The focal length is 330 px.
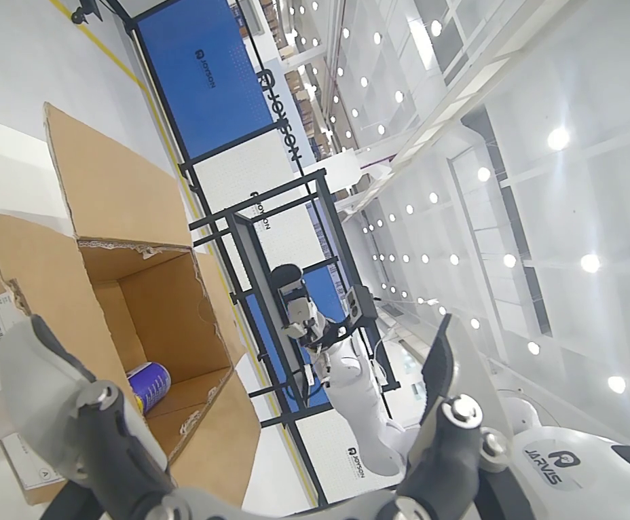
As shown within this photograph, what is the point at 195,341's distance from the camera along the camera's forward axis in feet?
1.830

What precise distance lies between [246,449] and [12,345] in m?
0.457

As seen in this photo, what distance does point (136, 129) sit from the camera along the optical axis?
8.380ft

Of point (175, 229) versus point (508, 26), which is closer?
point (175, 229)

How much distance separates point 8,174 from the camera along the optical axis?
0.407 meters

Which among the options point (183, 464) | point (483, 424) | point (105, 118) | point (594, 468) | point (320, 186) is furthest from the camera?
point (105, 118)

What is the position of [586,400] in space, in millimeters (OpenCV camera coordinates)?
(3834, 1950, 4462)

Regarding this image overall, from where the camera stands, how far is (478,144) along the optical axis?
5.031 m

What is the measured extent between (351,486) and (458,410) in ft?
13.448

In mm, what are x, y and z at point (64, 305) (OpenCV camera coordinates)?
(-170, 29, 201)

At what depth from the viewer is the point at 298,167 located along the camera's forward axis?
11.112ft

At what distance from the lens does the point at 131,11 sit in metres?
3.100

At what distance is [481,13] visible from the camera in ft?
13.522

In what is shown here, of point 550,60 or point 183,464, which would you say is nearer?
point 183,464

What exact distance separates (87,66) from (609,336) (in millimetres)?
6016

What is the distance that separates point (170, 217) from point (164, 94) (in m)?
3.375

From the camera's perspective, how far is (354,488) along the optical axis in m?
3.325

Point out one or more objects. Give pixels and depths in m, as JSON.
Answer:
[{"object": "box", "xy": [142, 320], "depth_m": 0.557}, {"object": "can", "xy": [149, 381], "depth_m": 0.439}]
